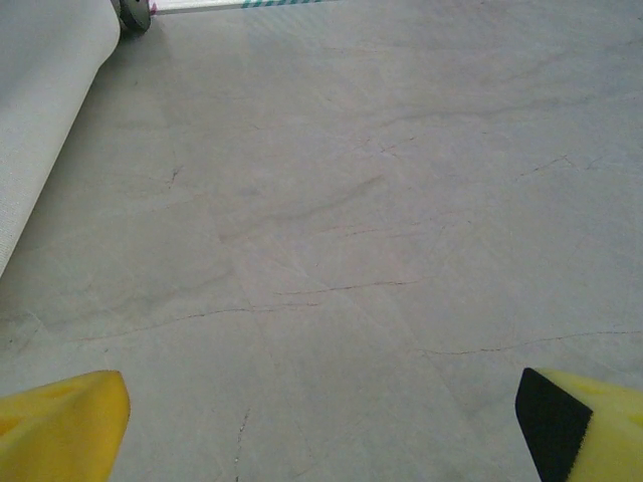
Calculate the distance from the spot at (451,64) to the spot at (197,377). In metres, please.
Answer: Roughly 0.265 metres.
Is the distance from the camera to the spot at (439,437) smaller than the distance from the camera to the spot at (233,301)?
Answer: Yes
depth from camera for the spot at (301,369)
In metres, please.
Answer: It's roughly 0.160 metres from the lens.
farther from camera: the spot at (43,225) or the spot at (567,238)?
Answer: That would be the spot at (43,225).
